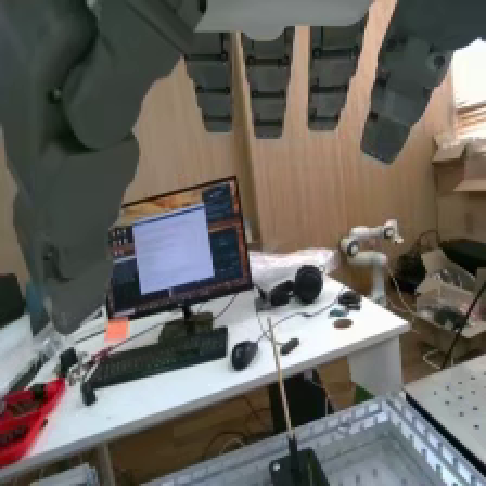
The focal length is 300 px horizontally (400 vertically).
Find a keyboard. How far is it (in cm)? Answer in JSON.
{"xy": [178, 352], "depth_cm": 93.7}
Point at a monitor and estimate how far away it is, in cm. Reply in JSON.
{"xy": [181, 248], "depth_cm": 108.0}
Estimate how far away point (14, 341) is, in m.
1.122
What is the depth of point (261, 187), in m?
2.491
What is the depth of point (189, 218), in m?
1.083
